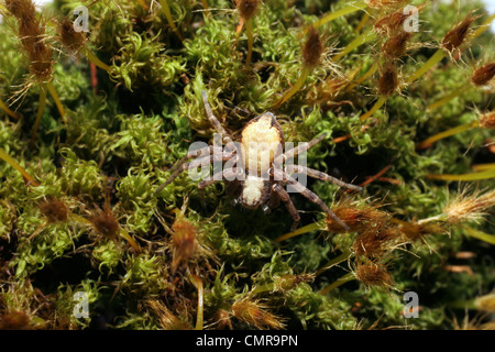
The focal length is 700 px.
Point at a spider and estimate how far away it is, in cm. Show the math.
Location: (259, 166)
Endpoints: (190, 151), (360, 188)
Span in pixels = √((360 - 190)² + (188 - 151)²) = 174 px
Actual span ≈ 1.4 cm
Distance from the camera = focal length × actual span / span in pixels = 700 × 1.4 / 174 = 5.6 cm
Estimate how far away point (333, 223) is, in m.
0.054
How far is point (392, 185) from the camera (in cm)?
6.2
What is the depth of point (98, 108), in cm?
5.9
